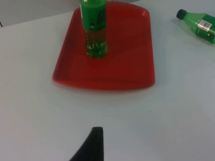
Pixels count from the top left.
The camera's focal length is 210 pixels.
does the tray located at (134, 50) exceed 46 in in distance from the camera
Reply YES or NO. NO.
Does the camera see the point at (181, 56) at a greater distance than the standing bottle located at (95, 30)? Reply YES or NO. YES.
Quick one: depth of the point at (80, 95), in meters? 0.49 m.
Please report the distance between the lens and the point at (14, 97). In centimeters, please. Approximately 49 cm.
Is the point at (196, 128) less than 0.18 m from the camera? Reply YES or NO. NO.
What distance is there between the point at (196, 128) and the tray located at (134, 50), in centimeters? Looks like 27 cm.
